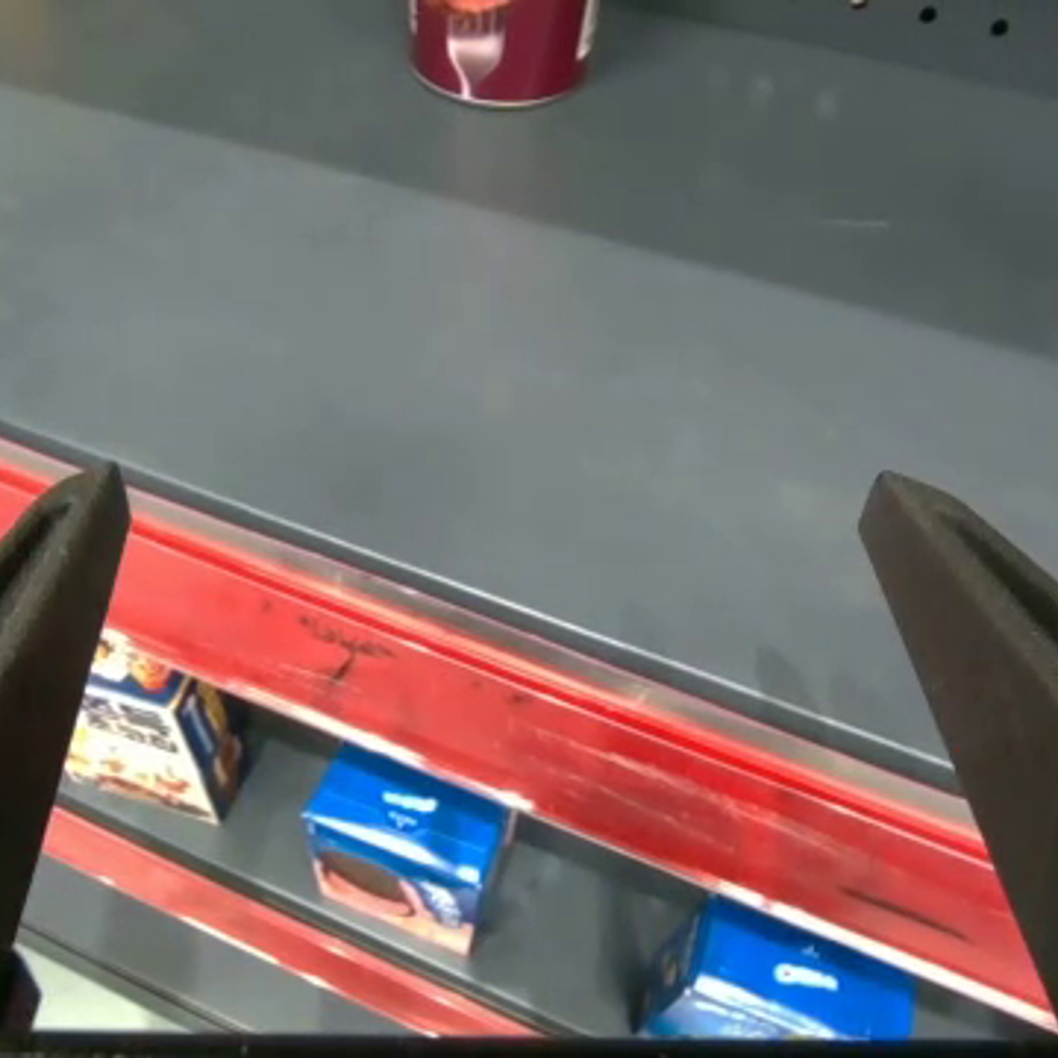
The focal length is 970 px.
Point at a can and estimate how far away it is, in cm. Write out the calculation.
Position in the image: (501, 48)
Endpoints: (412, 54), (589, 54)
Size in pixels = 589 - 412 = 177 px
True size ≈ 6.5 cm
Distance from the camera = focal length · true size / size in pixels = 970 · 6.5 / 177 = 35.6 cm
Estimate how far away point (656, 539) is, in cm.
24.9
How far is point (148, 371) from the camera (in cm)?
27.8
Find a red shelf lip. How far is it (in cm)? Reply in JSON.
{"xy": [703, 792], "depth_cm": 23.1}
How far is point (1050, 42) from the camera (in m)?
0.352
